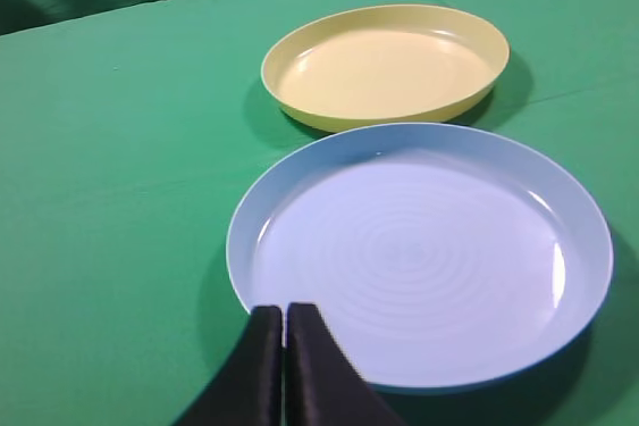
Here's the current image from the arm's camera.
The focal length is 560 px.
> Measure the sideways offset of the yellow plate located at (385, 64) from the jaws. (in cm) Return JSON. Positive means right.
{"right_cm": 9.3}
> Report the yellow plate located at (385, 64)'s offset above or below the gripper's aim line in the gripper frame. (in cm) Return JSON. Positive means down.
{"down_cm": -0.5}
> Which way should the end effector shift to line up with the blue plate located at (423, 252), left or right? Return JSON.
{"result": "right"}
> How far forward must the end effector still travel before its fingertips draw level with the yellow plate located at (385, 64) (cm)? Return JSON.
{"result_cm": 41.0}
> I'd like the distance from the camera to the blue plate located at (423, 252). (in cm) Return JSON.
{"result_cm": 32.0}
